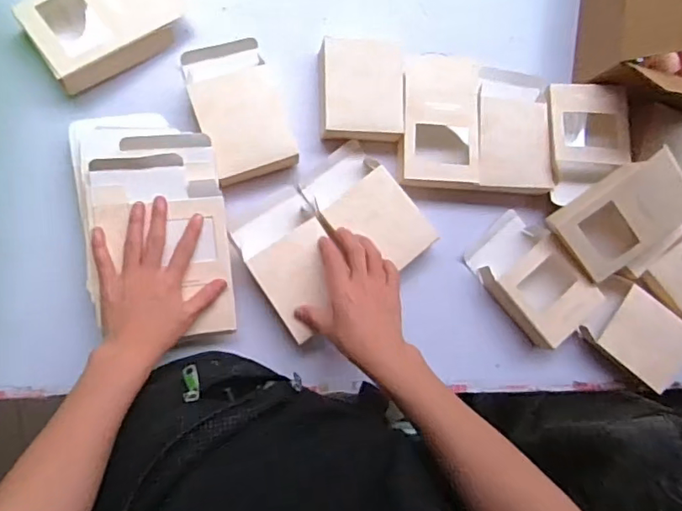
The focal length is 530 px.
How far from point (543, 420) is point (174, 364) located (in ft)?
2.310

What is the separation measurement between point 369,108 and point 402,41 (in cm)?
11.6

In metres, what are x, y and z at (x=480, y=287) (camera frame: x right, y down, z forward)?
(0.169, 0.038, 0.645)

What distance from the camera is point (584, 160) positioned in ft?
2.163

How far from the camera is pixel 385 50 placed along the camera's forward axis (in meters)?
0.597

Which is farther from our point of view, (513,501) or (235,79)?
(235,79)

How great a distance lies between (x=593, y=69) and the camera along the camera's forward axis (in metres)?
0.647

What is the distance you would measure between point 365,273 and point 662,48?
15.16 inches

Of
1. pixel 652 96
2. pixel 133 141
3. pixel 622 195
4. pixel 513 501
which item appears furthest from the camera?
pixel 652 96

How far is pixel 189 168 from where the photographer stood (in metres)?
0.539

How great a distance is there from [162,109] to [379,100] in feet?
0.803

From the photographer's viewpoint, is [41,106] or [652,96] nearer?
[41,106]

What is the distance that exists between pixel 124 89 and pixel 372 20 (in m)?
0.300

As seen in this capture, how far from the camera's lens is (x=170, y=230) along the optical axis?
1.748 ft

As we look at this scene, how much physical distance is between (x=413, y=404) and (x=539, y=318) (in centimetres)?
25.8

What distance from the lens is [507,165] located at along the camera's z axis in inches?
24.46

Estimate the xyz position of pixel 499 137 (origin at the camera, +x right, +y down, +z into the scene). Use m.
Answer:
(0.188, -0.140, 0.630)

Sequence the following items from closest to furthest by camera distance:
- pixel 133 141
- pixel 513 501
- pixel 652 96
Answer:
pixel 513 501 < pixel 133 141 < pixel 652 96

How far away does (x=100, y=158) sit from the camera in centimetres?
51.6

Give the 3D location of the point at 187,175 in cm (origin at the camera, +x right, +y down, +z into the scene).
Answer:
(-15.4, -8.1, 53.8)

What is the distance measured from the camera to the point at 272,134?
577mm

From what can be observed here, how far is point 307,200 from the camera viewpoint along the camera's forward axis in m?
0.606

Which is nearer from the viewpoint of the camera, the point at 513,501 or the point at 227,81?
the point at 513,501
